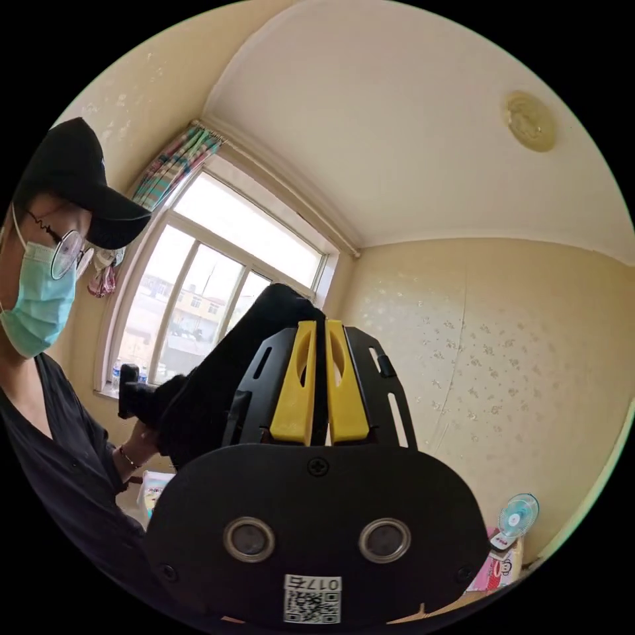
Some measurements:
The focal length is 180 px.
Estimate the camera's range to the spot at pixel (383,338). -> Approximately 226.2 centimeters.
